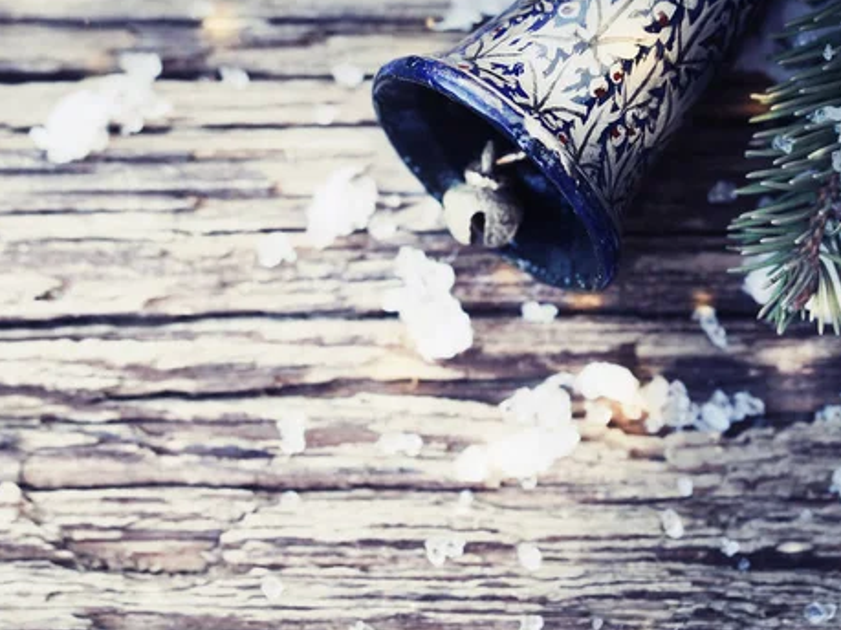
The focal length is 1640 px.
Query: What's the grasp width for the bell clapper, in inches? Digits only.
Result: 0.6
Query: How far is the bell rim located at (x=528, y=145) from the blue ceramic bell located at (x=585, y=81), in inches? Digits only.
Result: 0.7
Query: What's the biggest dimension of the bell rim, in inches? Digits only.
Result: 2.1
